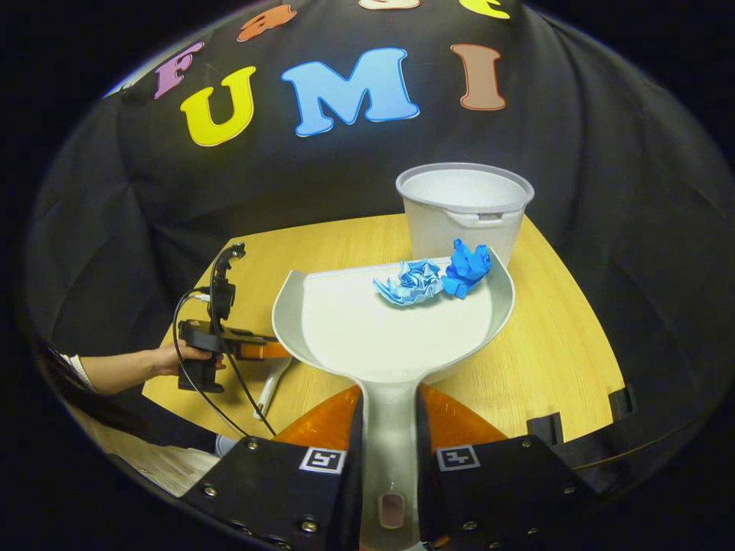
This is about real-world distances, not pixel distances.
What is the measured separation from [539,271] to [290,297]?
20.58 inches

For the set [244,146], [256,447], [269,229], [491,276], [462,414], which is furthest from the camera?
[269,229]

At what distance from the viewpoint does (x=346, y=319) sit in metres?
0.21

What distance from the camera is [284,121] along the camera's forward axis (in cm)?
52.0

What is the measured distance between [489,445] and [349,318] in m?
0.16

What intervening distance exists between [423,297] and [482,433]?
13.6 centimetres

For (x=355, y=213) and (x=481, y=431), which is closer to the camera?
(x=481, y=431)

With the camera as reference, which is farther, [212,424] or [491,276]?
[212,424]

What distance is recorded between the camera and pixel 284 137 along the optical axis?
0.56 metres

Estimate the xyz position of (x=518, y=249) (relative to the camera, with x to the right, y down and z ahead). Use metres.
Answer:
(0.371, -0.084, 0.543)

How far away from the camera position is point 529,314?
1.304ft

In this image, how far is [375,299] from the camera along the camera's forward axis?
21.9cm

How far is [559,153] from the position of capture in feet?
1.60

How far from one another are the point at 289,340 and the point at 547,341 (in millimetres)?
414

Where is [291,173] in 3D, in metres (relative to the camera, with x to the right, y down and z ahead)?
(-0.217, -0.335, 0.645)

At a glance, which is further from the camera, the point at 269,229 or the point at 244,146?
the point at 269,229

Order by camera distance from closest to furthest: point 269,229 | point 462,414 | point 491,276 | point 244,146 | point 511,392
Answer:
point 462,414
point 491,276
point 511,392
point 244,146
point 269,229

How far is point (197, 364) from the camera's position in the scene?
0.28m

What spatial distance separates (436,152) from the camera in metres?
0.57

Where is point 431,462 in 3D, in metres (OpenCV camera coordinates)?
(0.022, 0.073, 0.062)

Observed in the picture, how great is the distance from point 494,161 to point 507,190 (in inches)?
11.94

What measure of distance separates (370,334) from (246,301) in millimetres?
470

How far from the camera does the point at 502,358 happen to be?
345 millimetres
